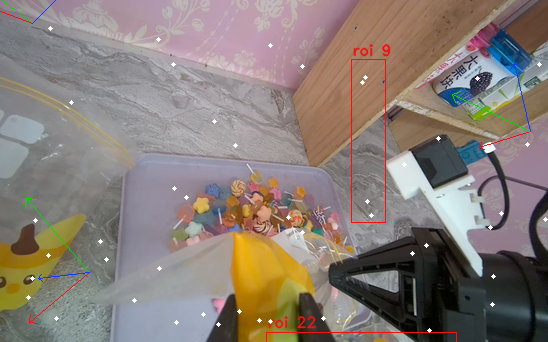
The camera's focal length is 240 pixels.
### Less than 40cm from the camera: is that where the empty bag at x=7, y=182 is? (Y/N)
Y

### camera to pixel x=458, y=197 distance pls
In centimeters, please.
approx. 17.8cm

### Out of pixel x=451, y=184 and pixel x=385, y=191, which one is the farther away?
pixel x=385, y=191

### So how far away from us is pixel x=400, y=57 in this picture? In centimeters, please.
approx. 35.2cm

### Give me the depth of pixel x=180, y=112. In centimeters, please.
approx. 41.7cm

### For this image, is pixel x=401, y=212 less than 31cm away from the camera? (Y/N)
N

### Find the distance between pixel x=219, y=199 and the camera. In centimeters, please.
approx. 36.5cm

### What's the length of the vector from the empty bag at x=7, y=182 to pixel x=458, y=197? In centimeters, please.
approx. 36.0cm

